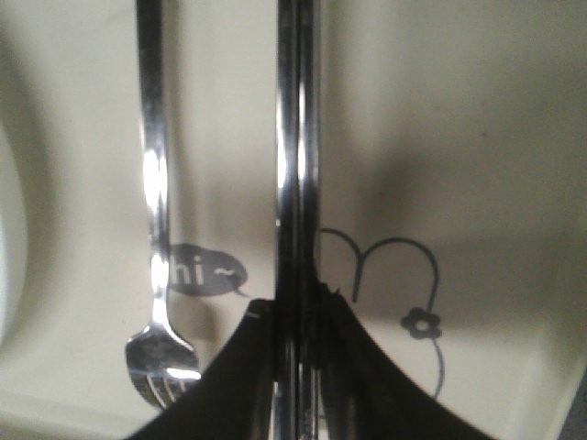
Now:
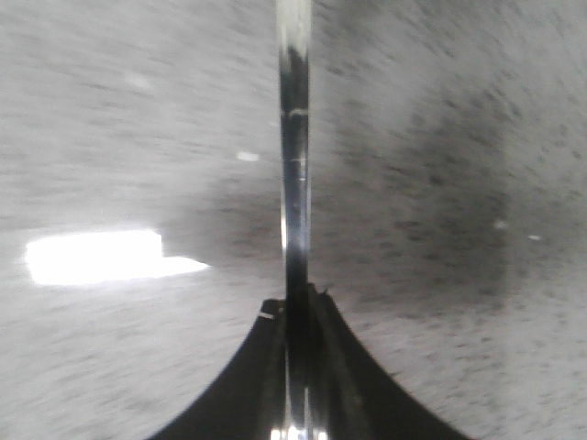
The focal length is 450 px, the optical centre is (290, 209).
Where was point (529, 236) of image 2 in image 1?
out of view
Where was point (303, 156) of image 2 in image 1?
moved
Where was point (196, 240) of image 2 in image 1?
out of view
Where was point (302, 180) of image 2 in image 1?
moved
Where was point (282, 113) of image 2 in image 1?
moved
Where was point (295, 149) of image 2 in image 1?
moved
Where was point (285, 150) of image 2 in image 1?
moved
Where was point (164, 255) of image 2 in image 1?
out of view
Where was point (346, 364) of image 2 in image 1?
on the gripper
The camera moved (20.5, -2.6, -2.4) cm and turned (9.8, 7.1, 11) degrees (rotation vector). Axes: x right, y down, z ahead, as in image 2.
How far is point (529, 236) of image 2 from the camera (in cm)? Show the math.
Match in image 1: out of view, so can't triangulate
Depth ≈ 15.3 cm
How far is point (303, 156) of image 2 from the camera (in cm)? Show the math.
Match in image 1: it moved, so can't triangulate
Depth ≈ 11.1 cm
